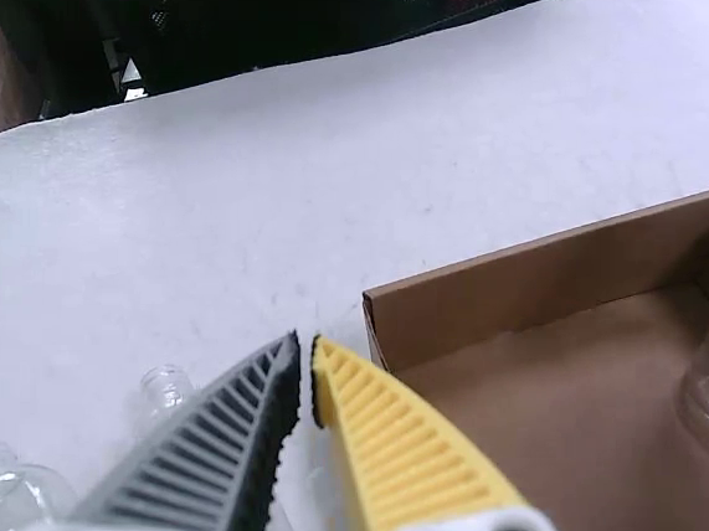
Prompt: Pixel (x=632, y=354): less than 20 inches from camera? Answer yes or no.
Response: Yes.

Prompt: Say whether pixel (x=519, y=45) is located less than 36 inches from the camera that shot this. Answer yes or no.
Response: Yes.

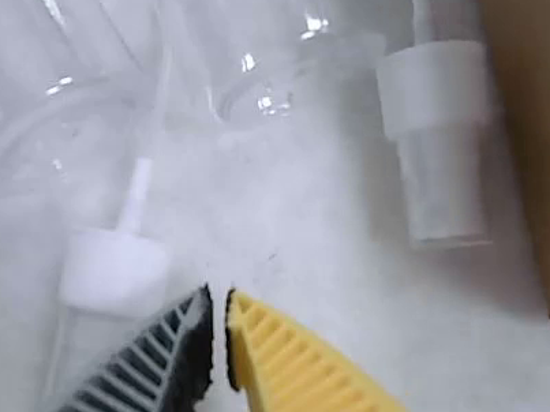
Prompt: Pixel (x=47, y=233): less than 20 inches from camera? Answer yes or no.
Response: Yes.

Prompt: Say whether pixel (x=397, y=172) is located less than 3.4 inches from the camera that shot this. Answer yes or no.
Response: No.

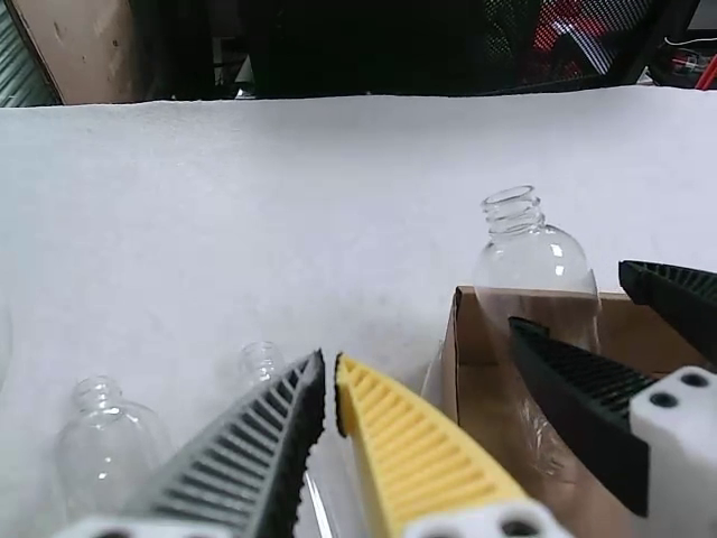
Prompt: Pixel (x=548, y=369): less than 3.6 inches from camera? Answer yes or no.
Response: No.

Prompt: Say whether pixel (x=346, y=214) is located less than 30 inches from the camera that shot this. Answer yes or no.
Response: Yes.

